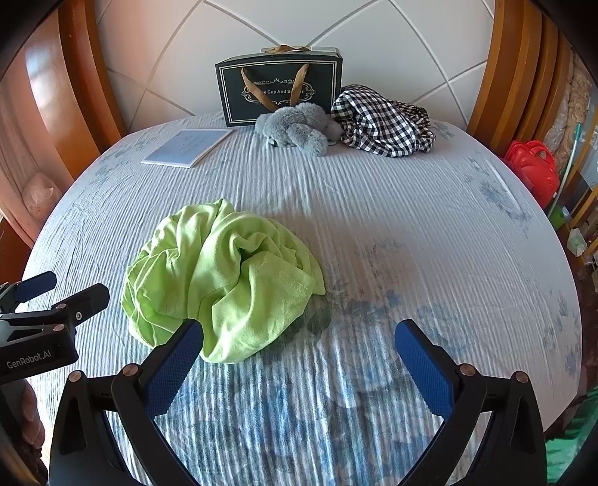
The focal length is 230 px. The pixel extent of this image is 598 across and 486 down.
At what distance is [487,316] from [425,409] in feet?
0.52

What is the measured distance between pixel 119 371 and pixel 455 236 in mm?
524

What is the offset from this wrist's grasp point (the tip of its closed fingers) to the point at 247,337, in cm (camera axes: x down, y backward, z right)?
(3.5, -5.7, -4.4)

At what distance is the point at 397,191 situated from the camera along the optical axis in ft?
1.18

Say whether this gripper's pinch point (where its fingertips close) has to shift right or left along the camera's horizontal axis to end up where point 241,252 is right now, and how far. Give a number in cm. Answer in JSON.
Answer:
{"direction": "left", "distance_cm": 5.3}

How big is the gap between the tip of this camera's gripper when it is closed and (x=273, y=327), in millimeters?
68

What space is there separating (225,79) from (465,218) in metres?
0.58

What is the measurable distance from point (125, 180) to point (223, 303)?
1.534 ft

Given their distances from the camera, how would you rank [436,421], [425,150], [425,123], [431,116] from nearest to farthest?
1. [436,421]
2. [425,150]
3. [425,123]
4. [431,116]

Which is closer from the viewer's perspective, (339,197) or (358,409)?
(358,409)

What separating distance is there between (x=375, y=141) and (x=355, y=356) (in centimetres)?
41.0

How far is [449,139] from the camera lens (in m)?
0.50

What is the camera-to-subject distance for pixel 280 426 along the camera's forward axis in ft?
0.60

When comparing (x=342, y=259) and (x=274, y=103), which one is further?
(x=274, y=103)

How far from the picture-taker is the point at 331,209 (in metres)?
0.34

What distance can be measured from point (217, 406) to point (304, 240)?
22.8 cm

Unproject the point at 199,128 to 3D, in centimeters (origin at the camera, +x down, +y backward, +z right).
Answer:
(-34.3, -52.6, -27.0)

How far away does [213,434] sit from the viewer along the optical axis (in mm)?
173

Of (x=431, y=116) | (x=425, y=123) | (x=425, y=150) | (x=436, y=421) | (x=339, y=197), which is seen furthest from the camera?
(x=431, y=116)

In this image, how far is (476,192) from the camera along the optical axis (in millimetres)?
370

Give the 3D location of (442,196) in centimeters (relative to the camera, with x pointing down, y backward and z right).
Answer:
(-10.5, -35.6, 26.8)

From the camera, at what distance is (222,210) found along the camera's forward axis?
0.25 m

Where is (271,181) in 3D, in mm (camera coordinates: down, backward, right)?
(-121, -375, -43)

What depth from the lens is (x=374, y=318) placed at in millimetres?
244

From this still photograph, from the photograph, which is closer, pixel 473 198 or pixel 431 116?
pixel 473 198

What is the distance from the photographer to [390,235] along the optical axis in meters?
0.31

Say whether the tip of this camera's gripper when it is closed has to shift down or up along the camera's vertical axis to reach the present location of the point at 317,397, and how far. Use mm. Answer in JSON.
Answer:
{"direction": "down", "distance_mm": 108}
